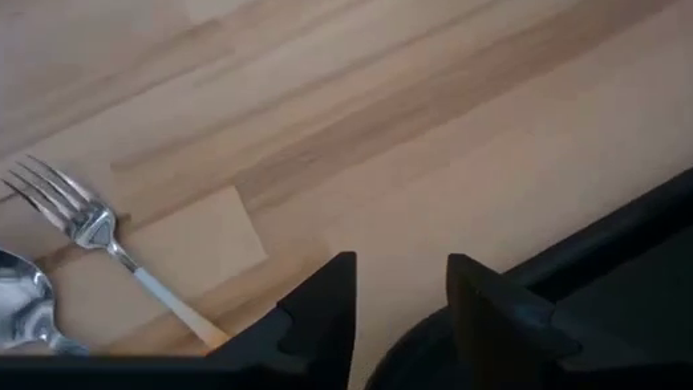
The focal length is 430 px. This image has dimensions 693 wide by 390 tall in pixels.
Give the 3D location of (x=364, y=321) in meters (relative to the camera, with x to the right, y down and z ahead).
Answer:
(0.008, 0.056, 0.189)

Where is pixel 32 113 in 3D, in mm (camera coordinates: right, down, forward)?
(-164, -43, 233)

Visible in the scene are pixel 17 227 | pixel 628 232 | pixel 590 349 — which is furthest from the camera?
pixel 17 227

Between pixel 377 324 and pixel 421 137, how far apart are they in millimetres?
93

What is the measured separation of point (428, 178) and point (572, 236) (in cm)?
7.0

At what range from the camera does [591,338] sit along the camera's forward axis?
0.062 m

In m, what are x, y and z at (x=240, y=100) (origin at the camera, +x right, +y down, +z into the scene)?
(-0.055, -0.049, 0.228)

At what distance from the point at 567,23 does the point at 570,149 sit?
0.075m

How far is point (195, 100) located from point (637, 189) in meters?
0.226

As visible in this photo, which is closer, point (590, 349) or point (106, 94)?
point (590, 349)

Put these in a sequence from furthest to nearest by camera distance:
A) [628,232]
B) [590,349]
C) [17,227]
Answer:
[17,227], [628,232], [590,349]

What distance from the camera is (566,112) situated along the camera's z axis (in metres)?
0.213

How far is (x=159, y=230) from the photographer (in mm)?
208

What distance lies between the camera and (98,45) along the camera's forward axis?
244 mm

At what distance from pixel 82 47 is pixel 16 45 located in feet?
0.123

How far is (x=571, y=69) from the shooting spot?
220 mm

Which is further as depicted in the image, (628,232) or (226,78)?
(226,78)

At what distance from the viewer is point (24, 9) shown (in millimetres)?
254

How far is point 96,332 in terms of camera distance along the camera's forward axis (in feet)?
0.640

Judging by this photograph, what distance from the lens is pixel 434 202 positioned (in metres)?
0.204

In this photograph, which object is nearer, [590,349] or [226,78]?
[590,349]

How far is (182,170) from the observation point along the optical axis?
0.217 metres

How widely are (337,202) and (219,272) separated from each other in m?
0.063
